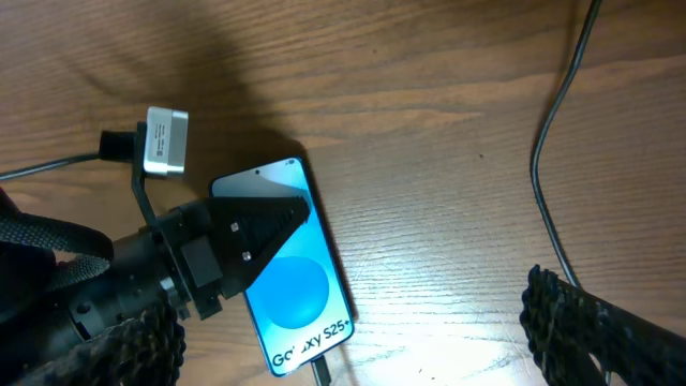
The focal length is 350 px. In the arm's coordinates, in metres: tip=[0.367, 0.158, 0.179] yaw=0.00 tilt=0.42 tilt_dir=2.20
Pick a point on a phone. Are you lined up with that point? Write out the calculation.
Phone: pixel (296, 299)
Where the gripper would land: (401, 215)
Offset right in the picture ~ -0.078 m
Offset up in the picture ~ -0.066 m
Picture right, in the arm's axes = (cos(yaw), sin(yaw)) = (cos(0.00), sin(0.00)) = (1.000, 0.000)
Picture up, in the arm's axes = (-sin(yaw), cos(yaw)) = (0.000, 1.000)
Move = offset right * picture right + offset up * picture up = -0.078 * (1.000, 0.000) + (-0.066) * (0.000, 1.000) = (-0.078, -0.066) m
Target = tip + move = (0.367, 0.158) + (-0.078, -0.066) = (0.289, 0.092) m
Length of the move = sqrt((-0.078)**2 + (-0.066)**2) = 0.102 m
Lined up (within 0.02 m)? 0.102 >= 0.02, so no
